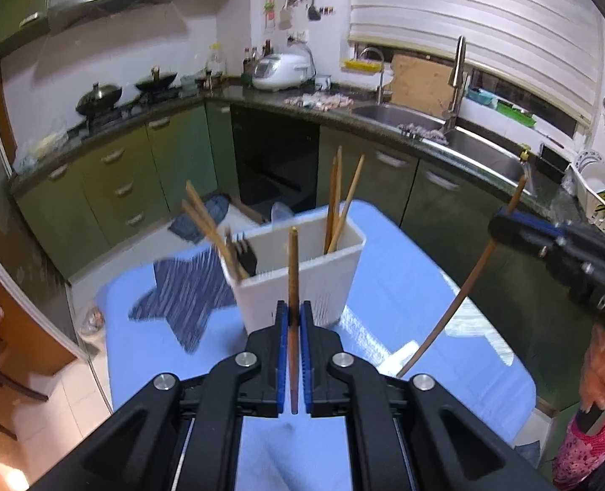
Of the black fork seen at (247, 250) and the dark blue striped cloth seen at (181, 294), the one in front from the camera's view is the black fork.
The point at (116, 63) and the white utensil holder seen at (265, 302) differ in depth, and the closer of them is the white utensil holder seen at (265, 302).
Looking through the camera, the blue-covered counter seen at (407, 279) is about 42.8 centimetres away.
